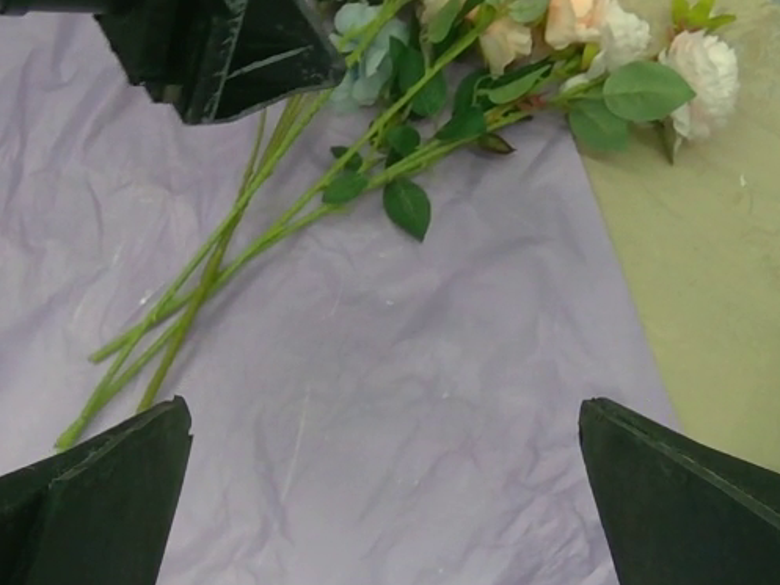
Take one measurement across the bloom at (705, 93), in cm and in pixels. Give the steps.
Physical span: about 6.1 cm
Opposite edges: (693, 32), (713, 132)
Span in pixels = sqrt((713 - 693)^2 + (132 - 32)^2) = 102 px
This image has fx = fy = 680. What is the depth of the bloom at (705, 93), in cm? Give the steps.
Distance = focal length * physical span / span in pixels = 680 * 6.1 / 102 = 40.7 cm
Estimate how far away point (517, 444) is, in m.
0.397
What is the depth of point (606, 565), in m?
0.371
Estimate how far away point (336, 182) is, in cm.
42.9
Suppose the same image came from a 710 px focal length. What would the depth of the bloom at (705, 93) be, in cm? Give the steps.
Distance = focal length * physical span / span in pixels = 710 * 6.1 / 102 = 42.5 cm
